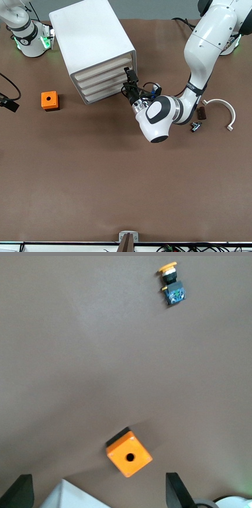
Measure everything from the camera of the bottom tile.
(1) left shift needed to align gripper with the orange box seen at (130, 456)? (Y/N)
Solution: N.
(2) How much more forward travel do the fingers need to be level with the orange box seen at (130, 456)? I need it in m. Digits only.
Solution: 0.343
